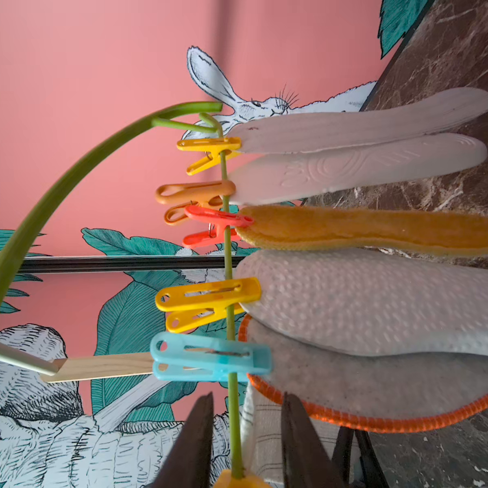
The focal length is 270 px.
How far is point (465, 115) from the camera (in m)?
0.252
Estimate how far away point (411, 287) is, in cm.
16.2
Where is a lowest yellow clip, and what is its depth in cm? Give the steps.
Location: (197, 303)
Edge pixels: (164, 311), (259, 298)
Span in pixels = sqrt((259 - 164)^2 + (311 - 298)^2) = 96 px
Actual span: about 5.1 cm
Distance = focal length * actual span / span in pixels = 270 * 5.1 / 96 = 14.3 cm
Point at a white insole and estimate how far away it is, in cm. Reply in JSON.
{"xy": [360, 302], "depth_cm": 15.3}
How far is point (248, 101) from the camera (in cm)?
45.4
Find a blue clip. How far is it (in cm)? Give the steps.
Location: (200, 358)
Edge pixels: (151, 355), (271, 359)
Span in pixels = sqrt((271 - 151)^2 + (359 - 355)^2) = 120 px
Actual span: about 5.5 cm
Distance = focal length * actual span / span in pixels = 270 * 5.5 / 120 = 12.4 cm
